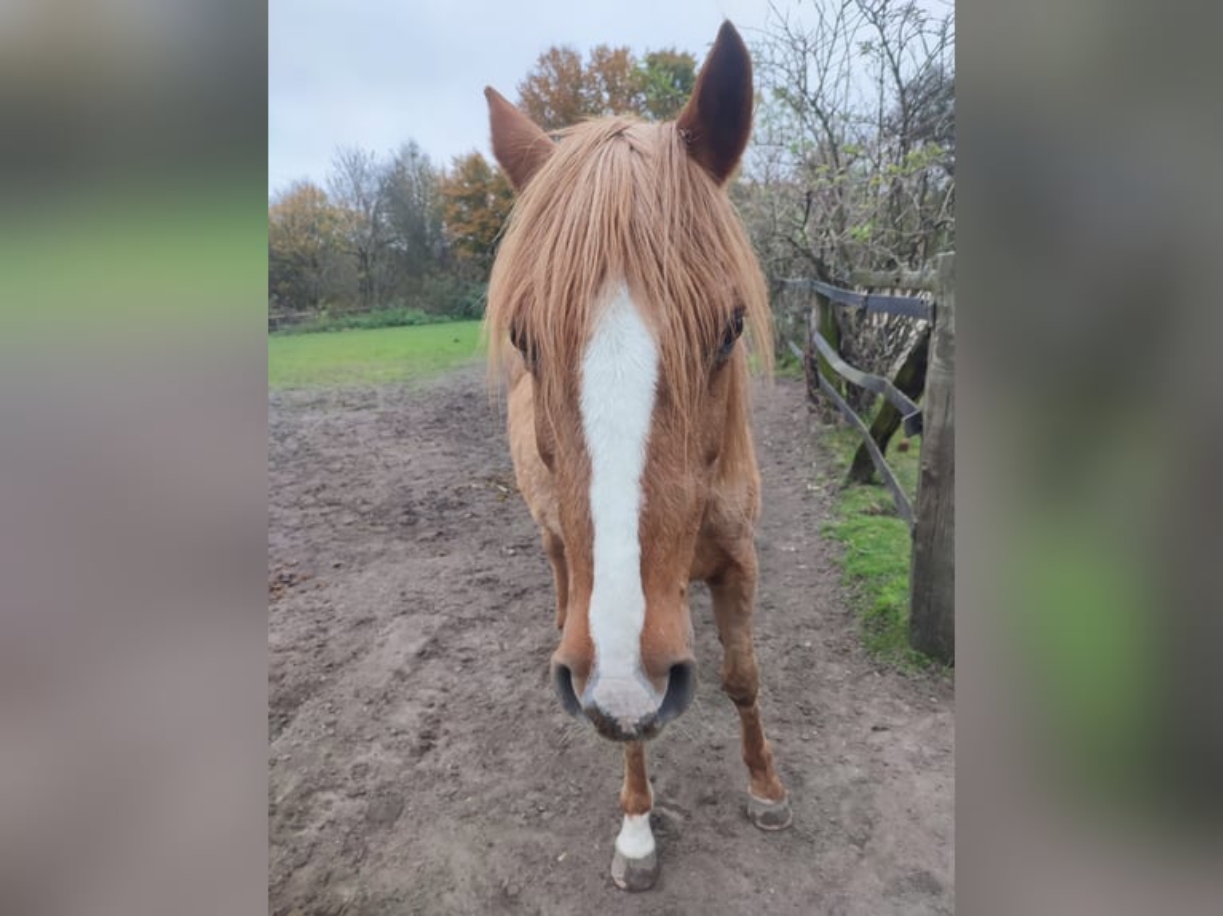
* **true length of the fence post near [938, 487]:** 3.8 feet
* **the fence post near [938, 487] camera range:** 6.2 feet
